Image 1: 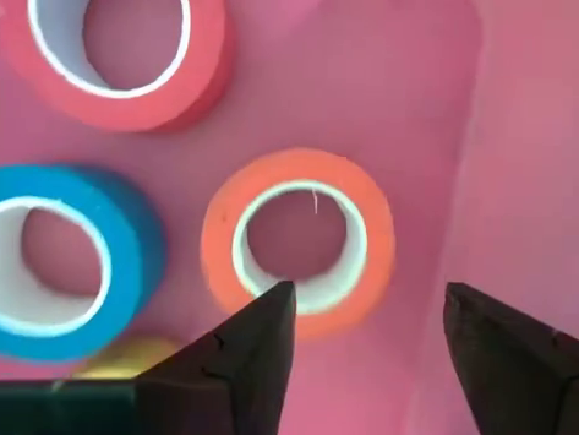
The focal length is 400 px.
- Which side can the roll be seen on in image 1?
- Left
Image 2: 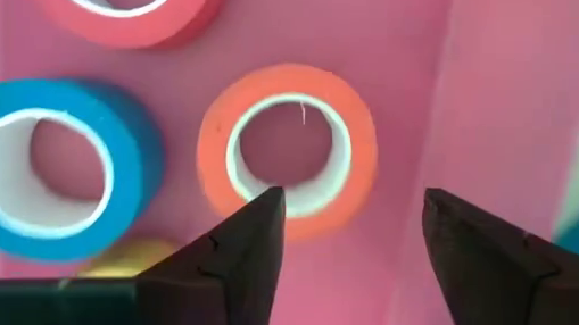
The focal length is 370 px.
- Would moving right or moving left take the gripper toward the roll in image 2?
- Left
